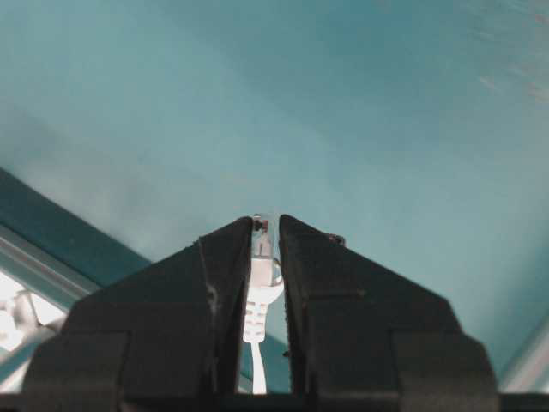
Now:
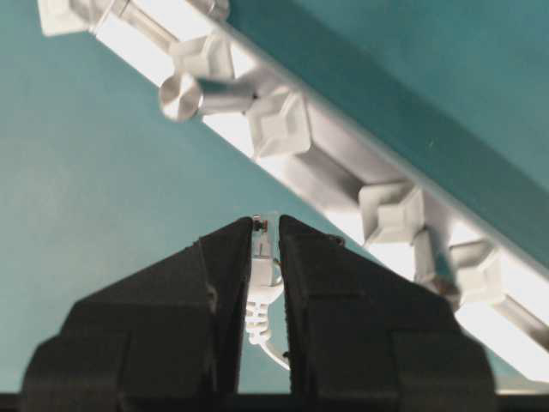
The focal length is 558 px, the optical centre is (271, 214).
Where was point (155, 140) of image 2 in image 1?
out of view
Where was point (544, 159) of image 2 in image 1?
[157, 245]
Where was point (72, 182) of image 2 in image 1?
out of view
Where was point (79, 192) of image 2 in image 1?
out of view
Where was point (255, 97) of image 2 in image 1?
out of view
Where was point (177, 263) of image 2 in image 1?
on the gripper
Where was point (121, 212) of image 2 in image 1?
out of view
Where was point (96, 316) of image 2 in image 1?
on the gripper
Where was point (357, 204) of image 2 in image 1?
out of view
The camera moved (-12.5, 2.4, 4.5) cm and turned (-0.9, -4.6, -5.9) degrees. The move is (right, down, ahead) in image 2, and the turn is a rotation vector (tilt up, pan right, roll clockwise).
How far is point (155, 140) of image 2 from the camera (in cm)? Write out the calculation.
Match in image 1: out of view, so can't triangulate
Estimated depth: about 23.1 cm
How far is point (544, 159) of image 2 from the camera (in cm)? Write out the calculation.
Match in image 1: (157, 245)
Lens distortion: small
Corrected for the turn = (157, 245) rotated by (0.9, 4.6, 5.9) degrees = (201, 226)
Parallax in x = 201 - 544 = -343 px
Pixels from centre = 201 - 271 = -70 px
Depth = (focal length * move right - pixels from centre * move ahead) / parallax = (558 * (-12.5) - (-70) * 4.5) / (-343) = (-6975 - (-315)) / (-343) = -6660 / (-343) = 19.4 cm
